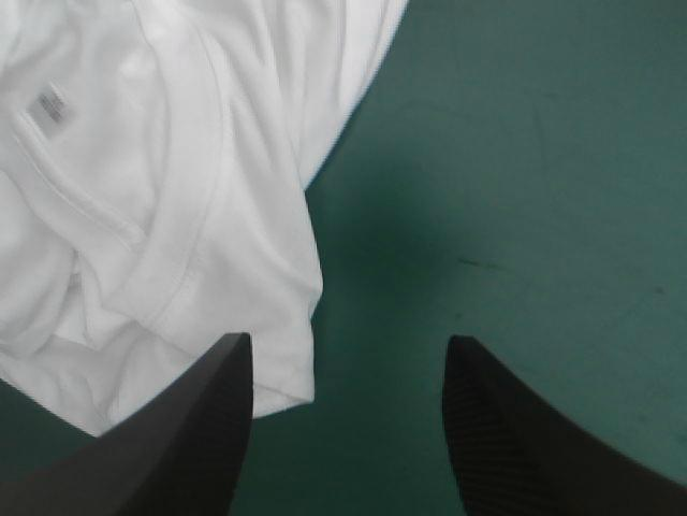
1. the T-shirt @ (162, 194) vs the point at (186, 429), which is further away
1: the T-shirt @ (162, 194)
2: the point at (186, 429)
1
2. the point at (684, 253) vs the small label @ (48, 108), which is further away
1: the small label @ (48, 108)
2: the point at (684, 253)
2
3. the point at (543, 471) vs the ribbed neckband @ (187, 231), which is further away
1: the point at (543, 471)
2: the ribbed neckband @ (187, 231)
2
